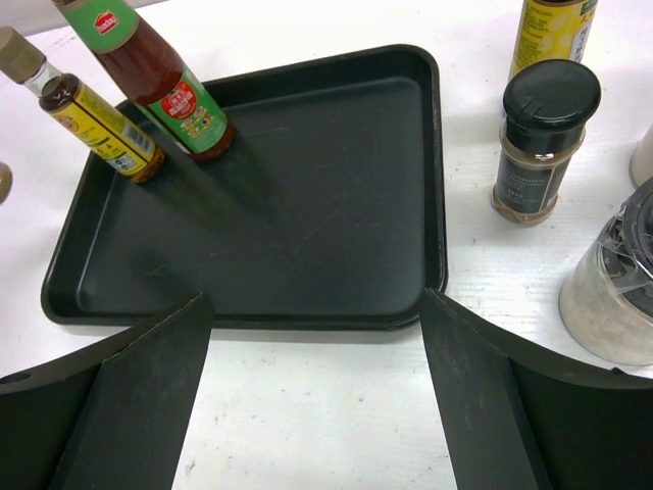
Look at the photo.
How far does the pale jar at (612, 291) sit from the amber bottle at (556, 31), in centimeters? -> About 14.9 cm.
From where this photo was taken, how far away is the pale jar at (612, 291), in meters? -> About 0.165 m.
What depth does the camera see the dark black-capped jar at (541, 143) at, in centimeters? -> About 19.5 cm.
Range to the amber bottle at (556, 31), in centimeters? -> About 22.0 cm.
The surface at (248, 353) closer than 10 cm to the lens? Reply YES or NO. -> NO.
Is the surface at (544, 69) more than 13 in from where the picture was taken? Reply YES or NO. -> NO.
